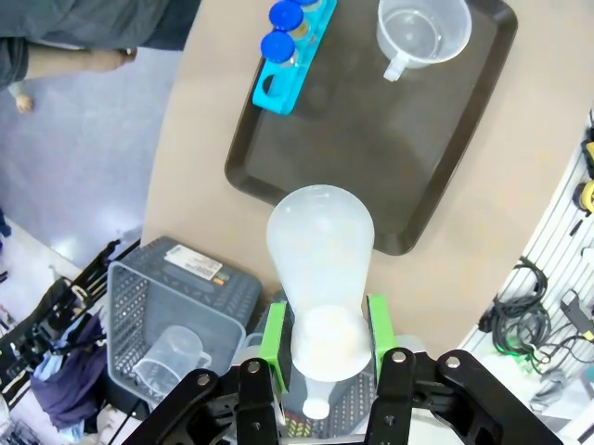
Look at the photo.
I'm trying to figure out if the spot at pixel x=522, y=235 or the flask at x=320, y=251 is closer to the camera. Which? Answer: The flask at x=320, y=251 is closer.
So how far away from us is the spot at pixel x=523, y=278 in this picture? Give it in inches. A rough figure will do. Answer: I'd say 24 in.
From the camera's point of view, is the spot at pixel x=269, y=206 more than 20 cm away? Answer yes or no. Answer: Yes
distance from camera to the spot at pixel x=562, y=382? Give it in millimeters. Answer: Depth: 666 mm.
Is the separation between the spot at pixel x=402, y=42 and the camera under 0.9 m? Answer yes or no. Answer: Yes
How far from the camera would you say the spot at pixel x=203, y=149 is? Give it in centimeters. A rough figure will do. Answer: The spot at pixel x=203, y=149 sits about 48 cm away.
